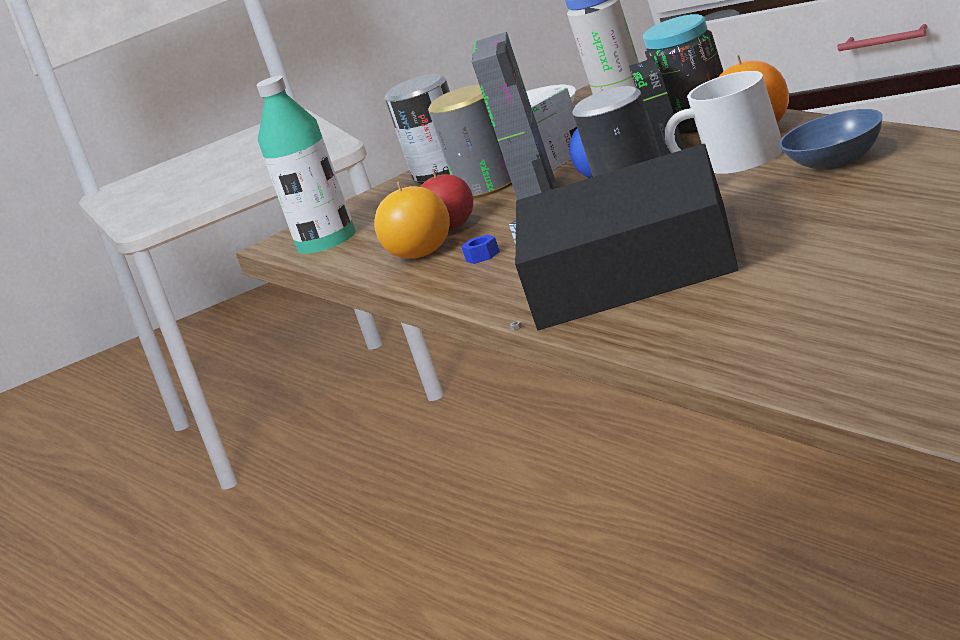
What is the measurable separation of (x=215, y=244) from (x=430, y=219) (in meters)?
2.733

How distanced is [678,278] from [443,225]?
406 millimetres

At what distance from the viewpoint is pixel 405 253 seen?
2959 mm

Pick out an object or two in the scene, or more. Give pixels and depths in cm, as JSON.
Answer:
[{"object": "mug", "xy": [732, 122], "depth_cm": 288.8}, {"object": "can", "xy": [418, 124], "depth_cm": 320.7}]

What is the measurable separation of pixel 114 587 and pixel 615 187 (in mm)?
1885

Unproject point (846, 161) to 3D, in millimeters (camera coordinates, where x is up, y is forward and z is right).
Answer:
(158, 2799, 366)

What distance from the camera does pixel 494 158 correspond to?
10.186 ft

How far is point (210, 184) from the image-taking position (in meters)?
4.665

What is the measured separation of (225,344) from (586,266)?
111.54 inches

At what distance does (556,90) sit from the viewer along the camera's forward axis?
3132 mm

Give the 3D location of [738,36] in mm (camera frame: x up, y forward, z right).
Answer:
(420, 4153, 383)

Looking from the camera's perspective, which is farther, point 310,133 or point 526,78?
point 526,78

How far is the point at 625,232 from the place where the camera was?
8.569ft

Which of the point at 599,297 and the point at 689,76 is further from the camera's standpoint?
the point at 689,76

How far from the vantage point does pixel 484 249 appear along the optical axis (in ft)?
9.498

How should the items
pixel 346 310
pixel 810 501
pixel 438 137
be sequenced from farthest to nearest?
pixel 346 310
pixel 810 501
pixel 438 137

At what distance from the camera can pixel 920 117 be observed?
13.169 feet

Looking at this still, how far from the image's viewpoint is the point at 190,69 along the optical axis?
5.541 m
